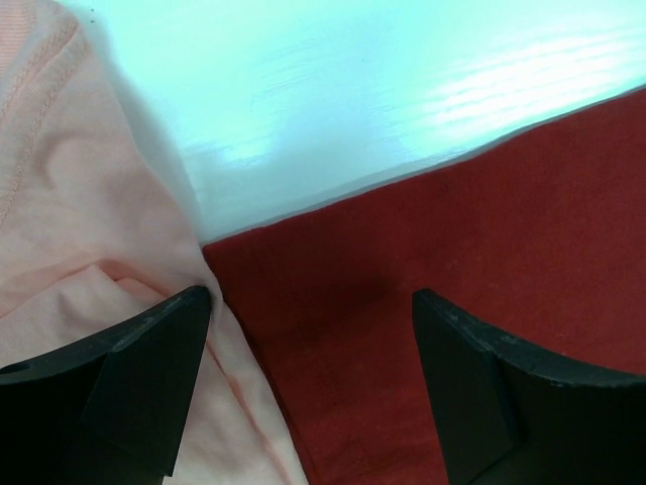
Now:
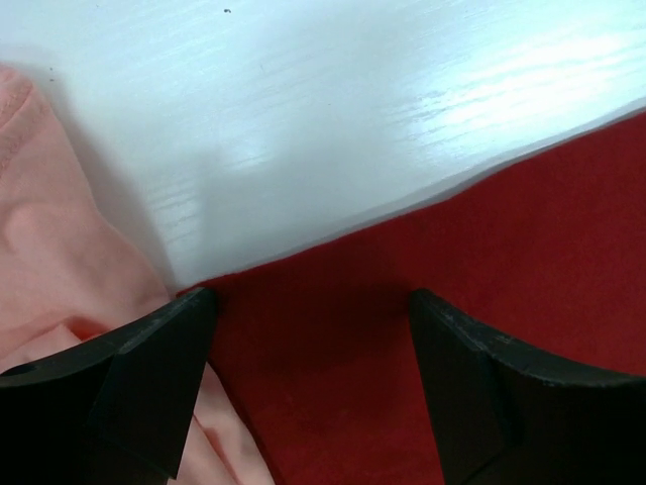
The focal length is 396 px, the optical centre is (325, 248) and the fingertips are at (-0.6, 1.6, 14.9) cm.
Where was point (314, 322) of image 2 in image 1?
[336, 276]
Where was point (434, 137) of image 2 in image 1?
[456, 101]
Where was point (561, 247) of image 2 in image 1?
[575, 210]
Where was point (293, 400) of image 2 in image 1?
[310, 353]
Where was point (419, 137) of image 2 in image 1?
[441, 100]
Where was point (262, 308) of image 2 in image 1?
[286, 261]
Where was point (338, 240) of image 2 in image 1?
[365, 195]
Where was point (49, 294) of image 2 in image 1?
[86, 232]
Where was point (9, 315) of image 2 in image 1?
[44, 253]
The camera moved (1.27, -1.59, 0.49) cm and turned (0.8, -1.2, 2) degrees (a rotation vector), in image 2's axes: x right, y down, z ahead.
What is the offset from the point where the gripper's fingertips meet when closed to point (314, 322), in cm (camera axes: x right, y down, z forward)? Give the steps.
Same point in image 1: (336, 276)
Lens distortion: small
With the camera's turn undone = (336, 276) rotated by (-0.8, 1.2, -2) degrees = (345, 281)
Parallax in y = 281 - 322 = -41 px
Pixels from centre = 281 - 248 = 33 px
Depth = (focal length * move down - pixels from centre * move ahead) / parallax = (396 * (-1.59) - 33 * 0.49) / (-41) = (-629.64 - 16.17) / (-41) = -645.81 / (-41) = 15.8 cm
Right of the camera = (x - centre x) * depth / focal length = (314 - 325) * 15.8 / 396 = -0.4 cm
Down from the camera = (y - centre y) * depth / focal length = (322 - 248) * 15.8 / 396 = 3.0 cm
Offset = (right, down, depth) - fingertips = (-0.4, 3.0, 15.8) - (-0.6, 1.6, 14.9) = (0.2, 1.4, 0.9) cm
Between the fingers? maybe
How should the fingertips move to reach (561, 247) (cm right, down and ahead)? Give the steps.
Same point in image 1: (575, 210)
Lens distortion: small
With the camera's turn undone = (575, 210) rotated by (-0.8, 1.2, -2) degrees = (585, 206)
Parallax in y = 206 - 247 = -41 px
Pixels from centre = 206 - 248 = -42 px
Depth = (focal length * move down - pixels from centre * move ahead) / parallax = (396 * (-1.59) - (-42) * 0.49) / (-41) = (-629.64 - (-20.58)) / (-41) = -609.06 / (-41) = 14.9 cm
Right of the camera = (x - centre x) * depth / focal length = (561 - 325) * 14.9 / 396 = 8.9 cm
Down from the camera = (y - centre y) * depth / focal length = (247 - 248) * 14.9 / 396 = 0.0 cm
Offset = (right, down, depth) - fingertips = (8.9, 0.0, 14.9) - (-0.6, 1.6, 14.9) = (9.5, -1.6, 0.0) cm
Between the fingers? no
